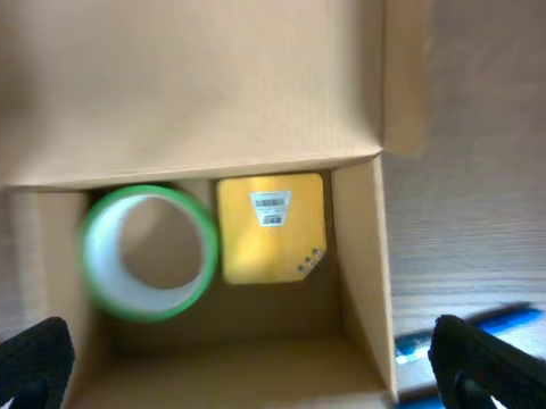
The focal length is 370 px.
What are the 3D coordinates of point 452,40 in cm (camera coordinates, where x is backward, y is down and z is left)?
(-30.2, -13.2, -14.4)

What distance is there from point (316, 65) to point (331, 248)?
0.16m

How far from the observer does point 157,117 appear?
0.607 feet

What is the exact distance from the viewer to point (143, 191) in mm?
238

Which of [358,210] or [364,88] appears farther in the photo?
[358,210]

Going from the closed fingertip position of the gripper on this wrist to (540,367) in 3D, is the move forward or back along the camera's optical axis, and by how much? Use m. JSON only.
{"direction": "back", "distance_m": 0.027}

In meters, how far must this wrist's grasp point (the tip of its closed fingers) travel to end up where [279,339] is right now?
0.21

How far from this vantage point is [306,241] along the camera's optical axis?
11.16 inches

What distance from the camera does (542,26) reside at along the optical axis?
12.02 inches

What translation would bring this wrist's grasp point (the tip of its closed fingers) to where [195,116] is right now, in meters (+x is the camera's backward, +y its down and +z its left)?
(-0.091, -0.079, 0.034)

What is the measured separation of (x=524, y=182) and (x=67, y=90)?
337mm

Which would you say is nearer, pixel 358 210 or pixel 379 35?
pixel 379 35

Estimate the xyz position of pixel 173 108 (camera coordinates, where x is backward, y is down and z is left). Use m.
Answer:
(-0.184, -0.049, 0.051)

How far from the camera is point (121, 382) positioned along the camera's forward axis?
239mm

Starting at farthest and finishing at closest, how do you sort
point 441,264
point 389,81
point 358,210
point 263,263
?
point 441,264
point 263,263
point 358,210
point 389,81

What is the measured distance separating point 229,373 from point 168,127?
162 mm

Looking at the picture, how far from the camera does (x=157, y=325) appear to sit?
11.53 inches

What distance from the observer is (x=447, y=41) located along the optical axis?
0.30m

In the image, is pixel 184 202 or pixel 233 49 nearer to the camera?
pixel 233 49

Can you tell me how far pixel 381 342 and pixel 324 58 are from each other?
0.16m

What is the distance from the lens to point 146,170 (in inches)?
7.56

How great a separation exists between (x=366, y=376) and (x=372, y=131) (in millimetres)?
144

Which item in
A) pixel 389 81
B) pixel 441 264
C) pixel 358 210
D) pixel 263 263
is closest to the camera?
pixel 389 81

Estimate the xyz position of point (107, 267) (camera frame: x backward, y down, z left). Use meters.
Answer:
(-0.263, 0.046, 0.121)

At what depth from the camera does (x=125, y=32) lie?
172 millimetres

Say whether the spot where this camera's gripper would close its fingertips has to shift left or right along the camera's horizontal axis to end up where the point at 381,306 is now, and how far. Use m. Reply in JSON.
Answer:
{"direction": "right", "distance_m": 0.065}
